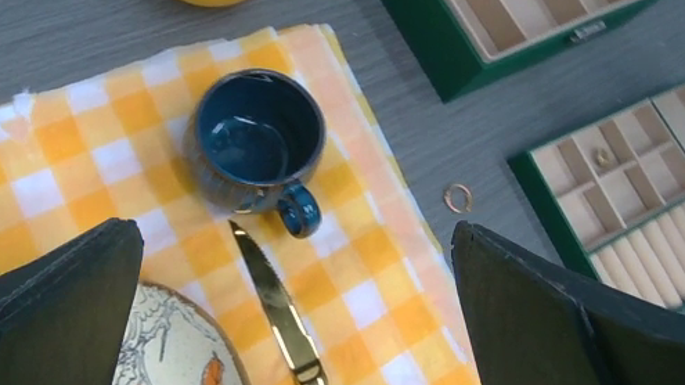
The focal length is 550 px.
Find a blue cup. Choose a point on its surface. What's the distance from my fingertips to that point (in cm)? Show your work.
Where the fingertips would meet: at (294, 231), depth ~ 14.9 cm
Blue cup: at (255, 133), depth ~ 37.4 cm
Forward = object depth - fingertip depth = 37.4 - 14.9 = 22.5 cm
Right of the fingertips ~ -3.2 cm
Down from the fingertips ~ -4.0 cm
Distance = sqrt(forward**2 + right**2 + down**2) = sqrt(22.5**2 + (-3.2)**2 + (-4.0)**2) = 23.1 cm
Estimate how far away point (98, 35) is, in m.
0.376
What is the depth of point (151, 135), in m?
0.357
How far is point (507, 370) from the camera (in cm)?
11.1
